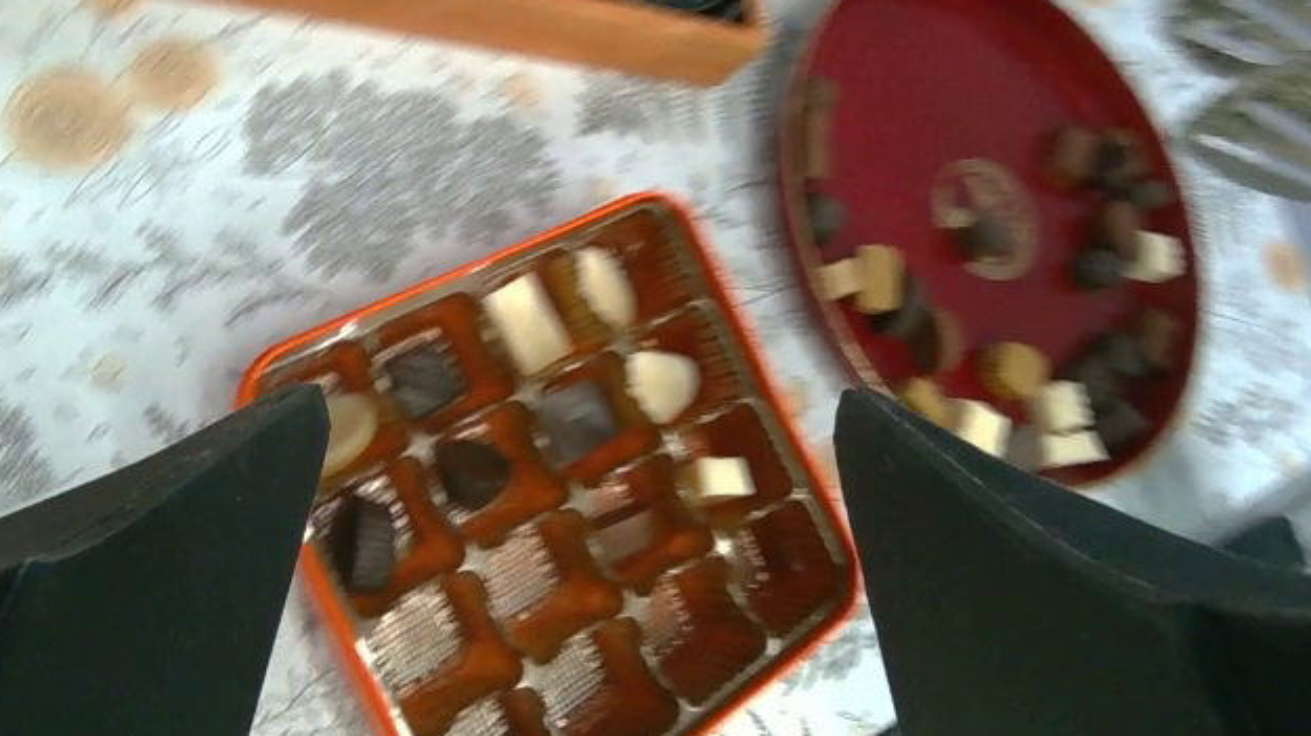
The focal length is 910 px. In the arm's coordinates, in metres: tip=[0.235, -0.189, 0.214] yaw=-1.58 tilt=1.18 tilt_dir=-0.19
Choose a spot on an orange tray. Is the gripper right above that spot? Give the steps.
Orange tray: at (548, 659)
Where the gripper would land: (370, 468)
Gap right in the picture: about 0.070 m
Gap up in the picture: about -0.067 m
Picture right, in the arm's axes = (cos(yaw), sin(yaw)) = (cos(-1.58), sin(-1.58)) = (-0.009, -1.000)
Picture up, in the arm's axes = (-sin(yaw), cos(yaw)) = (1.000, -0.009)
Move = gap right * picture right + gap up * picture up = 0.070 * (-0.009, -1.000) + (-0.067) * (1.000, -0.009) = (-0.068, -0.069) m
Goal = tip + move = (0.235, -0.189) + (-0.068, -0.069) = (0.167, -0.258) m
Distance to move = sqrt((-0.068)^2 + (-0.069)^2) = 0.097 m
Lined up (within 0.02 m)? 0.097 >= 0.02, so no
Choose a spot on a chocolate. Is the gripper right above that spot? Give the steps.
Chocolate: at (475, 470)
Where the gripper would land: (370, 468)
Gap right in the picture: about 0.037 m
Gap up in the picture: about 0.000 m
Picture right, in the arm's axes = (cos(yaw), sin(yaw)) = (cos(-1.58), sin(-1.58)) = (-0.009, -1.000)
Picture up, in the arm's axes = (-sin(yaw), cos(yaw)) = (1.000, -0.009)
Move = gap right * picture right + gap up * picture up = 0.037 * (-0.009, -1.000) + 0.000 * (1.000, -0.009) = (0.000, -0.037) m
Goal = tip + move = (0.235, -0.189) + (0.000, -0.037) = (0.235, -0.226) m
Distance to move = sqrt(0.000^2 + (-0.037)^2) = 0.037 m
Lined up (within 0.02 m)? 0.037 >= 0.02, so no
